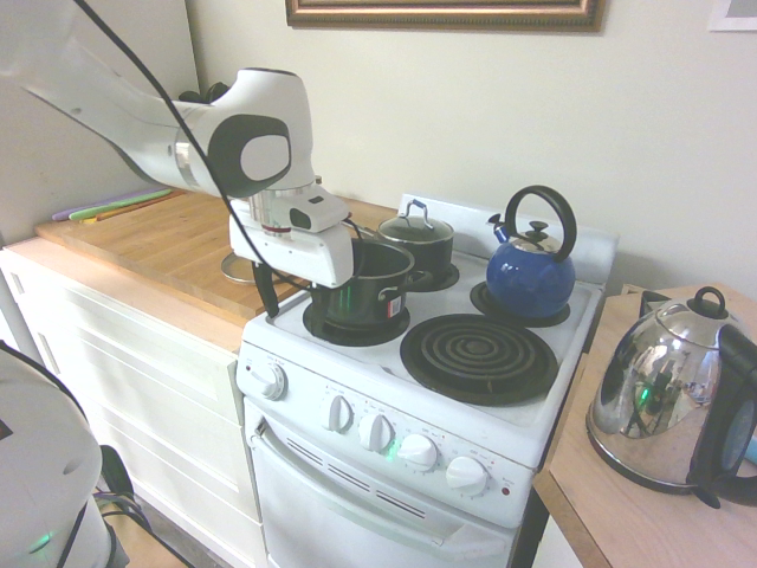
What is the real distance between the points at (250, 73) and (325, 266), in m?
0.235
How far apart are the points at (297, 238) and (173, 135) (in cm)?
19.0
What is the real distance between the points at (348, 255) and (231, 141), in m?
0.205
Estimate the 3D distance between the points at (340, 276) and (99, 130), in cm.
29.9
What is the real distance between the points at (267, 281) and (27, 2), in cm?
44.3
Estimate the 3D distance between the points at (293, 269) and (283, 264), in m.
0.019
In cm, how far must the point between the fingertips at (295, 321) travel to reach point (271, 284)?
6.5
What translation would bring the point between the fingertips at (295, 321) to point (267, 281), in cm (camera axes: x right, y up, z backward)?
-3.8, 6.0, 1.4
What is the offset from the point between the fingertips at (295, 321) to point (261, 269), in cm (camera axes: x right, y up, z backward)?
-4.4, 7.8, 2.3
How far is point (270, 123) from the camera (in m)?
0.490
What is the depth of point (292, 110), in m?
0.532
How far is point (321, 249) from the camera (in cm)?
58.4
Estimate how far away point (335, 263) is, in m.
0.581
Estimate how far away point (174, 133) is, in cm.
47.8
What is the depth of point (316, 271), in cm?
60.7
